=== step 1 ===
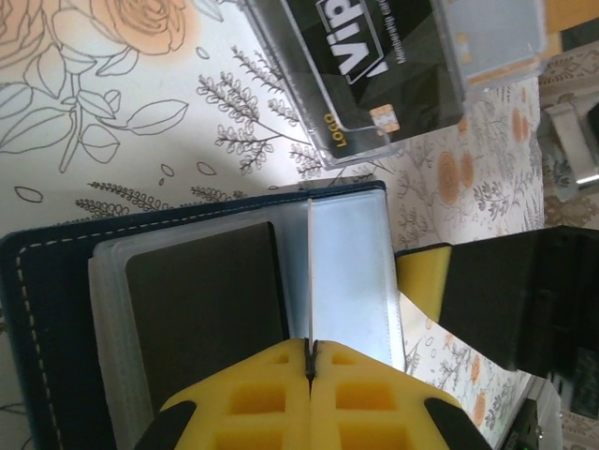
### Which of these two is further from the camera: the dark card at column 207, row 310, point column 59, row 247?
The dark card at column 207, row 310.

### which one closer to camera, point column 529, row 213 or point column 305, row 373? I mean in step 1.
Point column 305, row 373.

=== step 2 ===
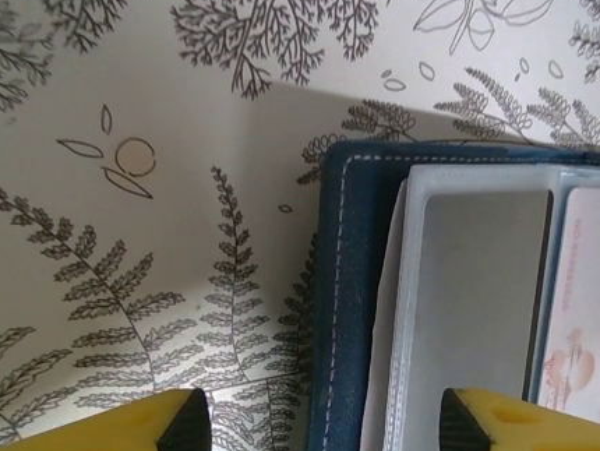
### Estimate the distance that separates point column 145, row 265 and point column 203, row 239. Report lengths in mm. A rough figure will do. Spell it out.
Twelve millimetres.

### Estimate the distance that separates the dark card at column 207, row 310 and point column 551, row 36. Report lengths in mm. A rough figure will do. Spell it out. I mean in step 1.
One hundred fifty-six millimetres.

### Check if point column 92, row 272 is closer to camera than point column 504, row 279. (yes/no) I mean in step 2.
Yes.

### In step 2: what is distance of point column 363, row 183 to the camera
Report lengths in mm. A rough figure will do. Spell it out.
One hundred three millimetres.

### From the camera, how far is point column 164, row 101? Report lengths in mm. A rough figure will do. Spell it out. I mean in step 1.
One hundred seven millimetres.

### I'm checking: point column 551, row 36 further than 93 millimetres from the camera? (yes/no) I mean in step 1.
Yes.

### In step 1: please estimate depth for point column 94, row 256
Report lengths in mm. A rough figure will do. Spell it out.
Eighty-five millimetres.

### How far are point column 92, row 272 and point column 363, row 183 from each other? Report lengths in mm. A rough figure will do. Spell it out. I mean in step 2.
Fifty-four millimetres.

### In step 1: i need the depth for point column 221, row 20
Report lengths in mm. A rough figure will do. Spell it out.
One hundred twenty-one millimetres.

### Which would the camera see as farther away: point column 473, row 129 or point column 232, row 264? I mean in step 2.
Point column 473, row 129.

